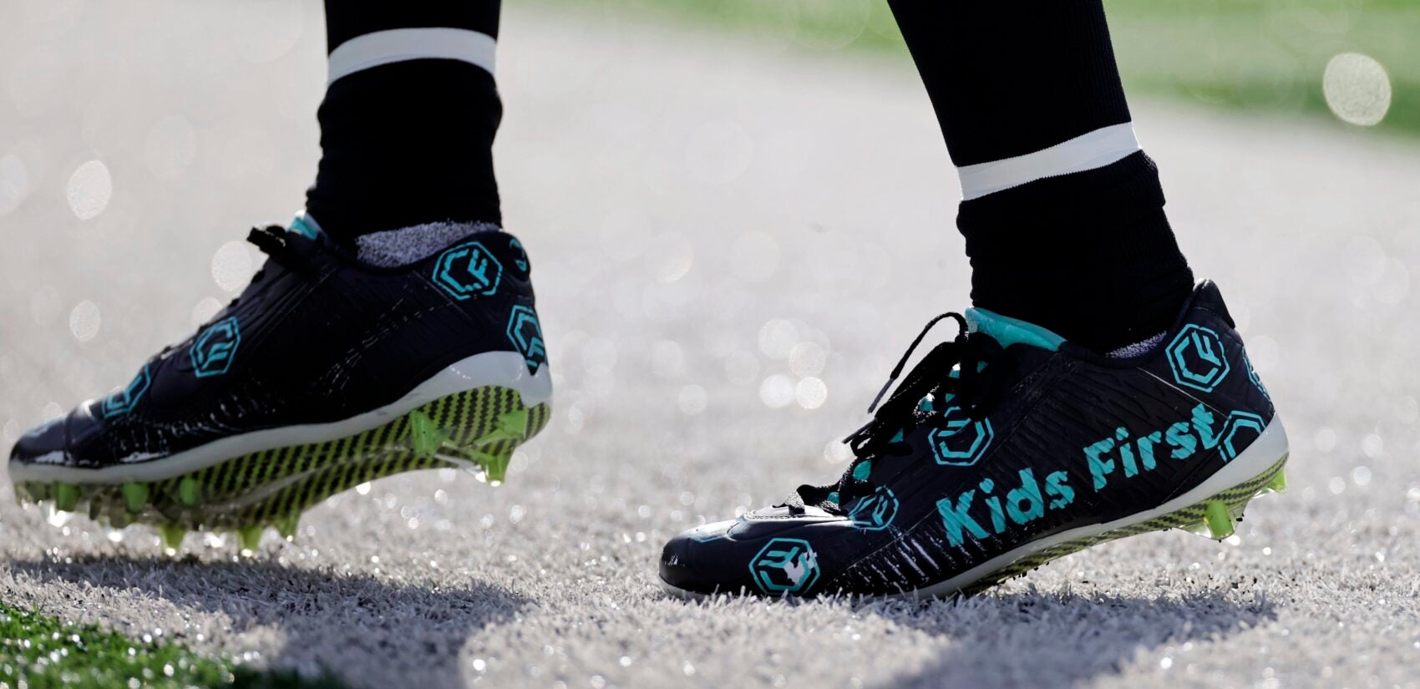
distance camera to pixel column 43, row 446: 109.0 centimeters
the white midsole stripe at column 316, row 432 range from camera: 104.1 centimeters
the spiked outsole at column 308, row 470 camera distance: 106.4 centimeters
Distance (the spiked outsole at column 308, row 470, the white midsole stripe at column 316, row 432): 3.2 centimeters
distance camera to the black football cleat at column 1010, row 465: 94.0 centimeters
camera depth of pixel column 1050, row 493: 93.6 centimeters
